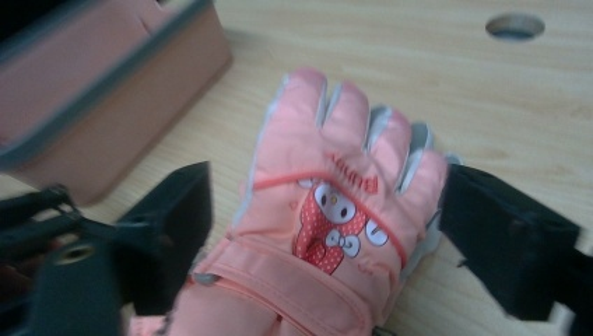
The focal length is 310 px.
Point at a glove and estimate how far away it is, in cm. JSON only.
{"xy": [297, 276], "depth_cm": 11.9}
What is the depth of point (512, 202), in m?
0.070
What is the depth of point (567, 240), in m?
0.061
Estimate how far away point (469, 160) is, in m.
0.227
